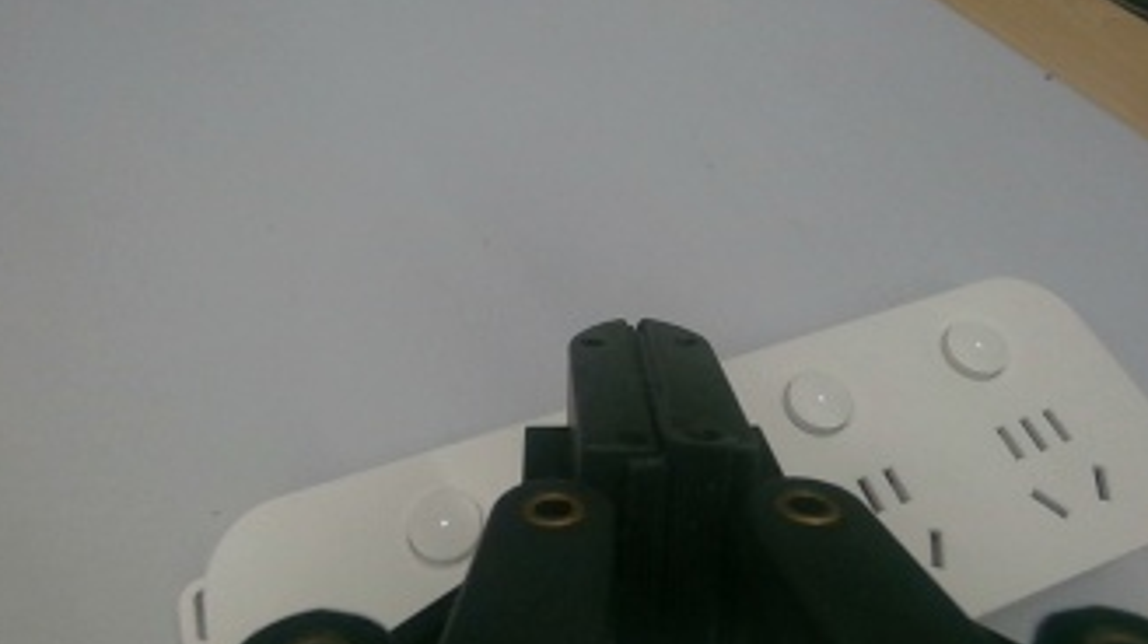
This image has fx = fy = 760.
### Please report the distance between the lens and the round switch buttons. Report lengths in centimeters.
16.5

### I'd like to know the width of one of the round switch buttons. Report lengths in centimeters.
1.5

